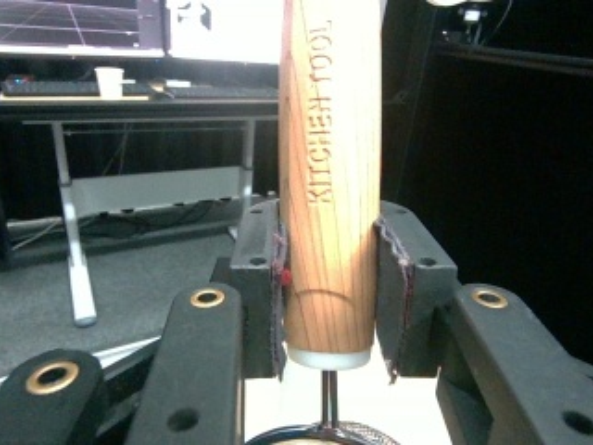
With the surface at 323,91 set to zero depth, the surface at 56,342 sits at 1.16 m.
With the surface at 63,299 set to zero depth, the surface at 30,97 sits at -0.35 m.
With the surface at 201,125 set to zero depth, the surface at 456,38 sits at -0.53 m.
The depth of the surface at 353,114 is 0.09 m.
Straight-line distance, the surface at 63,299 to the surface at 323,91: 1.61 m.
